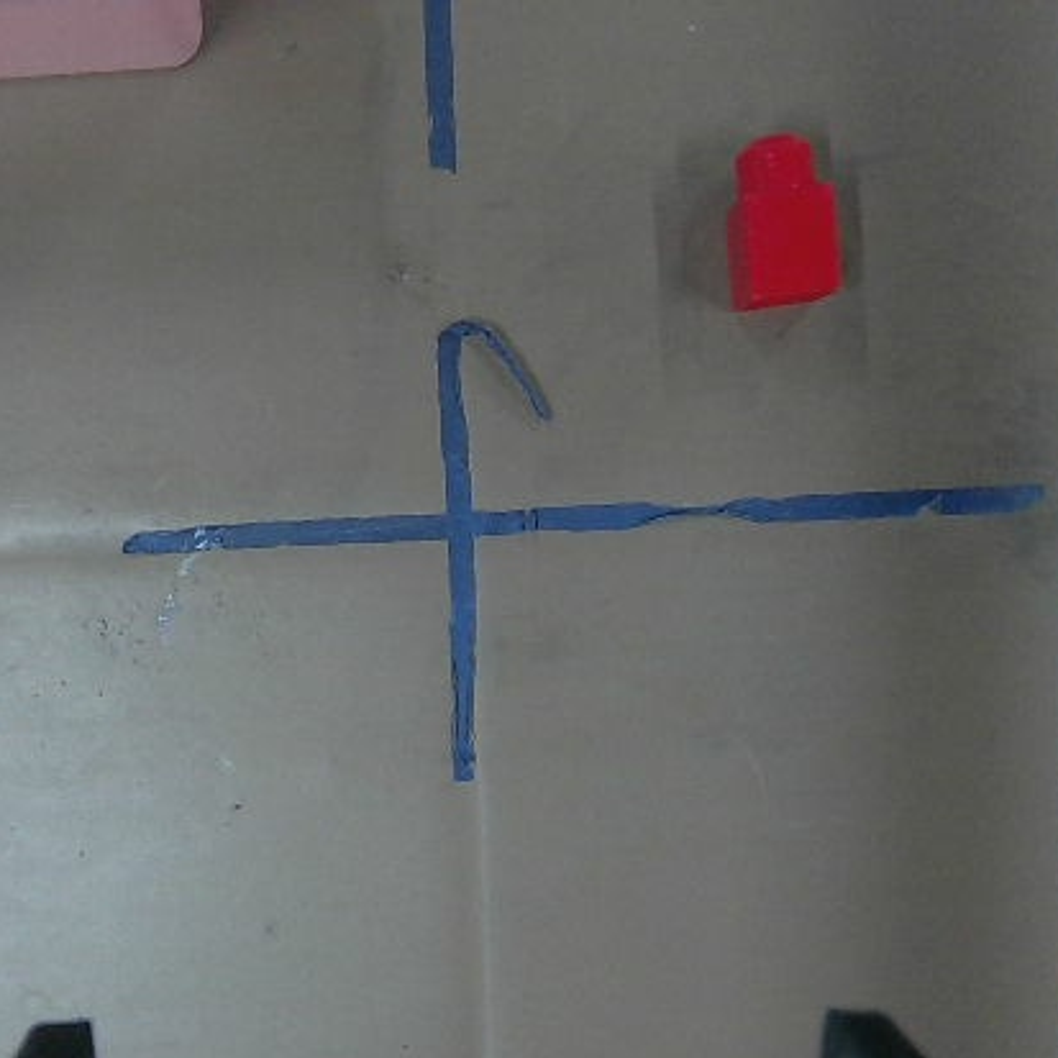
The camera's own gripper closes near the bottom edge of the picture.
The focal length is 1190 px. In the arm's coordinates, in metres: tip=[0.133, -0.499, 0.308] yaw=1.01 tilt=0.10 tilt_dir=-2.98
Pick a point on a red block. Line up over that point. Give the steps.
Red block: pixel (782, 219)
Where the gripper would land: (449, 729)
Gap right in the picture ≈ 0.119 m
Gap up in the picture ≈ 0.185 m
Picture right, in the arm's axes = (cos(yaw), sin(yaw)) = (cos(1.01), sin(1.01)) = (0.532, 0.847)
Picture up, in the arm's axes = (-sin(yaw), cos(yaw)) = (-0.847, 0.532)
Move = gap right × picture right + gap up × picture up = 0.119 × (0.532, 0.847) + 0.185 × (-0.847, 0.532) = (-0.093, 0.199) m
Goal = tip + move = (0.133, -0.499) + (-0.093, 0.199) = (0.040, -0.300) m
Distance to move = √((-0.093)² + 0.199²) = 0.220 m
Lined up to begin with (within 0.02 m)? 0.220 ≥ 0.02, so no
